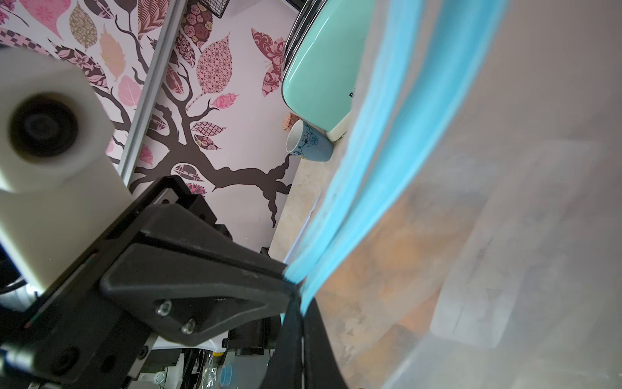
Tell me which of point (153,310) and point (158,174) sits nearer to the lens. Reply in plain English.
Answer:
Point (153,310).
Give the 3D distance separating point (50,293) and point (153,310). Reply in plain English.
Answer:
It's about 3.7 cm.
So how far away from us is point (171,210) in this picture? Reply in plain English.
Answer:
It's 11.8 cm away.
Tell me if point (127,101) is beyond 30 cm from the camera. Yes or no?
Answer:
Yes.
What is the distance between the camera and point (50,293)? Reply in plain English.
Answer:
Somewhere near 8.7 cm.
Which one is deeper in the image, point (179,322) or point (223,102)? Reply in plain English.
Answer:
That's point (223,102).
